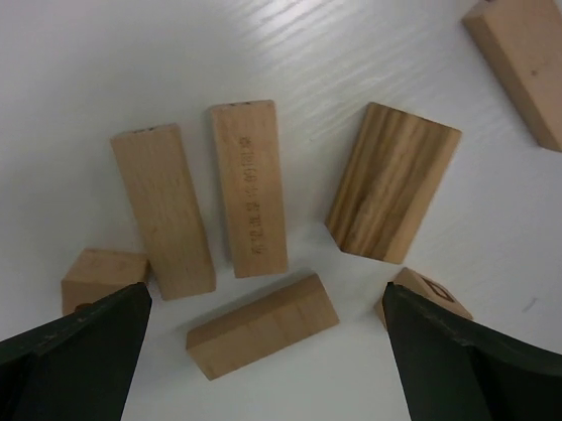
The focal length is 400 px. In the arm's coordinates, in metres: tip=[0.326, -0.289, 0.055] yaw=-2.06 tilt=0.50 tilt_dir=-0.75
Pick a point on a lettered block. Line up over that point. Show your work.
Lettered block: pixel (245, 131)
Spot straight below the gripper: (257, 257)
Offset right in the image ≈ -0.002 m
Offset up in the image ≈ 0.055 m
Image right, in the arm's axes = (cos(yaw), sin(yaw)) = (cos(-2.06), sin(-2.06)) = (-0.470, -0.883)
Image up, in the arm's axes = (-sin(yaw), cos(yaw)) = (0.883, -0.470)
Move = offset right · image right + offset up · image up = -0.002 · (-0.470, -0.883) + 0.055 · (0.883, -0.470) = (0.050, -0.024) m
Target = tip + move = (0.326, -0.289) + (0.050, -0.024) = (0.376, -0.313) m
Distance to move = √(0.050² + (-0.024)²) = 0.055 m
Lined up to begin with (within 0.02 m)? 0.055 ≥ 0.02, so no
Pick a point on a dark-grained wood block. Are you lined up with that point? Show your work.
Dark-grained wood block: pixel (403, 151)
Spot straight below the gripper: (257, 257)
Offset right in the image ≈ 0.056 m
Offset up in the image ≈ 0.049 m
Image right, in the arm's axes = (cos(yaw), sin(yaw)) = (cos(-2.06), sin(-2.06)) = (-0.470, -0.883)
Image up, in the arm's axes = (-sin(yaw), cos(yaw)) = (0.883, -0.470)
Move = offset right · image right + offset up · image up = 0.056 · (-0.470, -0.883) + 0.049 · (0.883, -0.470) = (0.017, -0.072) m
Target = tip + move = (0.326, -0.289) + (0.017, -0.072) = (0.343, -0.361) m
Distance to move = √(0.017² + (-0.072)²) = 0.074 m
Lined up (within 0.02 m)? 0.074 ≥ 0.02, so no
